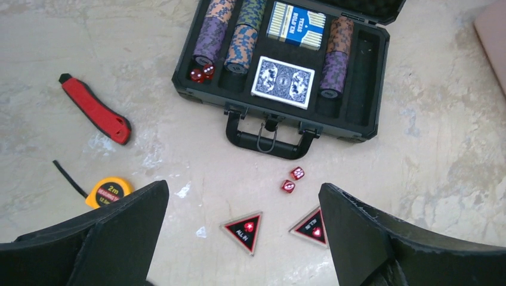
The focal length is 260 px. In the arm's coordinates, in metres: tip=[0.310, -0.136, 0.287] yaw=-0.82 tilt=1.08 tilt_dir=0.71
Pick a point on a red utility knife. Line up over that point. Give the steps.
Red utility knife: at (111, 123)
Spot straight below the gripper: (234, 200)
Gap right in the picture ≈ -0.196 m
Gap up in the picture ≈ 0.113 m
Picture right, in the arm's axes = (cos(yaw), sin(yaw)) = (cos(-0.82), sin(-0.82)) = (0.682, -0.731)
Picture up, in the arm's axes = (-sin(yaw), cos(yaw)) = (0.731, 0.682)
Move = gap right × picture right + gap up × picture up = -0.196 × (0.682, -0.731) + 0.113 × (0.731, 0.682) = (-0.051, 0.220) m
New position = tip + move = (0.310, -0.136) + (-0.051, 0.220) = (0.259, 0.084) m
Length of the move = √((-0.051)² + 0.220²) = 0.226 m
Already lined up (within 0.02 m)? 0.226 ≥ 0.02, so no
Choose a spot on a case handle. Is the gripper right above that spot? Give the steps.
Case handle: at (250, 141)
Spot straight below the gripper: (234, 200)
Gap right in the picture ≈ 0.022 m
Gap up in the picture ≈ 0.093 m
Picture right, in the arm's axes = (cos(yaw), sin(yaw)) = (cos(-0.82), sin(-0.82)) = (0.682, -0.731)
Picture up, in the arm's axes = (-sin(yaw), cos(yaw)) = (0.731, 0.682)
Move = gap right × picture right + gap up × picture up = 0.022 × (0.682, -0.731) + 0.093 × (0.731, 0.682) = (0.083, 0.047) m
New position = tip + move = (0.310, -0.136) + (0.083, 0.047) = (0.393, -0.089) m
Length of the move = √(0.083² + 0.047²) = 0.095 m
Lined up (within 0.02 m)? 0.095 ≥ 0.02, so no
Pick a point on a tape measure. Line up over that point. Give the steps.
Tape measure: at (113, 187)
Spot straight below the gripper: (234, 200)
Gap right in the picture ≈ -0.182 m
Gap up in the picture ≈ 0.015 m
Picture right, in the arm's axes = (cos(yaw), sin(yaw)) = (cos(-0.82), sin(-0.82)) = (0.682, -0.731)
Picture up, in the arm's axes = (-sin(yaw), cos(yaw)) = (0.731, 0.682)
Move = gap right × picture right + gap up × picture up = -0.182 × (0.682, -0.731) + 0.015 × (0.731, 0.682) = (-0.113, 0.143) m
New position = tip + move = (0.310, -0.136) + (-0.113, 0.143) = (0.197, 0.007) m
Length of the move = √((-0.113)² + 0.143²) = 0.182 m
Already lined up (within 0.02 m)? 0.182 ≥ 0.02, so no
